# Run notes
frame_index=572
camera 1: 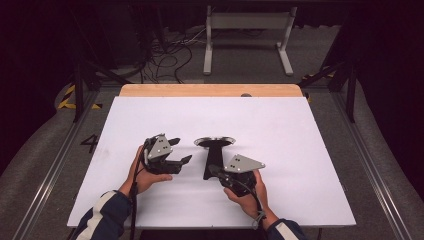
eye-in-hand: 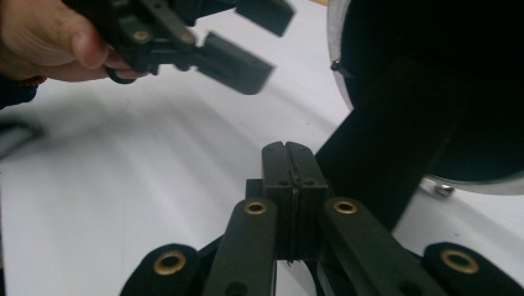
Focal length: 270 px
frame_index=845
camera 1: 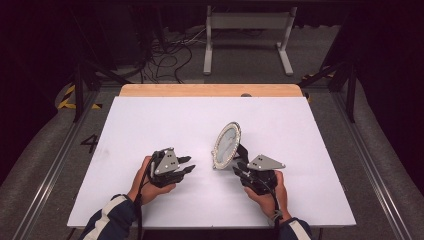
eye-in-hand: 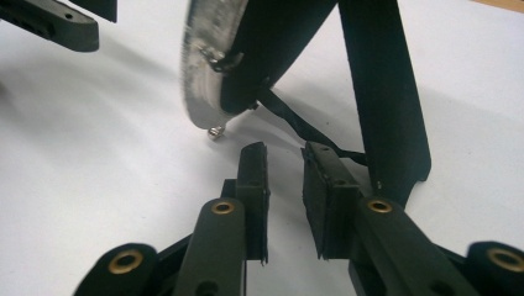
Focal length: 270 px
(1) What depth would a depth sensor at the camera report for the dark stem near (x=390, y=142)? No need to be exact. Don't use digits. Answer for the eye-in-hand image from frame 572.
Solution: twelve centimetres
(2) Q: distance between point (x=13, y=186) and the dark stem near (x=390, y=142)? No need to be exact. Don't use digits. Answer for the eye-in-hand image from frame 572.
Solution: twenty-seven centimetres
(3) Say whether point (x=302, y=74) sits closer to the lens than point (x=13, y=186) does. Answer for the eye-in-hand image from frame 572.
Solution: no
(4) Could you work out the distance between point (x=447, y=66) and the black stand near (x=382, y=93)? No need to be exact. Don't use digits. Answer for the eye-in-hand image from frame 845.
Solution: seventeen centimetres
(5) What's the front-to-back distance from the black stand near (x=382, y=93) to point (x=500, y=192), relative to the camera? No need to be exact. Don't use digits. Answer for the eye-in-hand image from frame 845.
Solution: five centimetres
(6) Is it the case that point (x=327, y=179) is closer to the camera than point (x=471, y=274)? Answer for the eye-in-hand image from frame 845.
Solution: no
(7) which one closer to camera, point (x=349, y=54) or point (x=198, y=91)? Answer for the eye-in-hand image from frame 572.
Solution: point (x=349, y=54)
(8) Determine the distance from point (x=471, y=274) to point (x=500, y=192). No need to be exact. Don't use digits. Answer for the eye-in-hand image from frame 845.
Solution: thirteen centimetres
